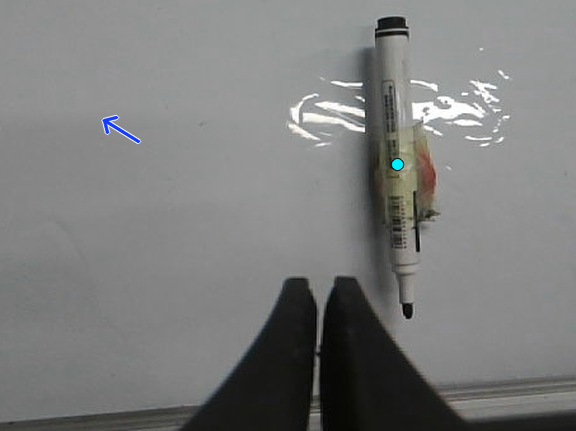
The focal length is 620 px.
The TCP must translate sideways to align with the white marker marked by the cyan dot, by 3.6 centimeters to the right.
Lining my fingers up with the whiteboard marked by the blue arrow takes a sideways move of 9.5 centimeters to the left.
